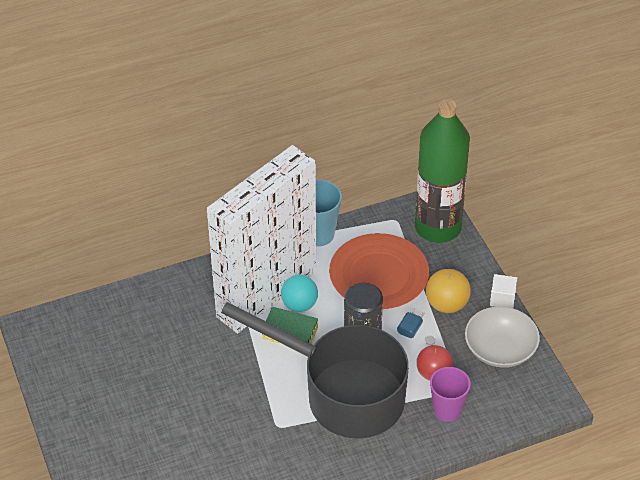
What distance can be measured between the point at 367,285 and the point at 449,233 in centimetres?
28.0

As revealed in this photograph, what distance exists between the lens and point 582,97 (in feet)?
14.792

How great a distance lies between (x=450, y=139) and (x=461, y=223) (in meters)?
0.239

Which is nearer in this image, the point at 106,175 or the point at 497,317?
the point at 497,317

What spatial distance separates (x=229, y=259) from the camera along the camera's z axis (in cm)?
262.9

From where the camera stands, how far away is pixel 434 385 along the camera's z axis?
263.2 centimetres

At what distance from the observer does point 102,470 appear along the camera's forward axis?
2.587 m

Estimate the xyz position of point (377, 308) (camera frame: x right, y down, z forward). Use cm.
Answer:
(9.8, 11.6, 266.0)

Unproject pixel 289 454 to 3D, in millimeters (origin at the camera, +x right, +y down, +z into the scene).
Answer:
(-51, 357, 2606)

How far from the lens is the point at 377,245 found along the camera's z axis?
2.896 metres

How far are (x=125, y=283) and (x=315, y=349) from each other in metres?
0.420

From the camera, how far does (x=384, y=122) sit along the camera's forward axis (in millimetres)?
4445

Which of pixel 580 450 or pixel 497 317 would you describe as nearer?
pixel 497 317

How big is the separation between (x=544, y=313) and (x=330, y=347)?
1413mm

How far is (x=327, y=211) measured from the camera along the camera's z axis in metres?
2.827

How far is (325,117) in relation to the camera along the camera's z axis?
14.630ft

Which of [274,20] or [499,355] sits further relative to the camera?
[274,20]
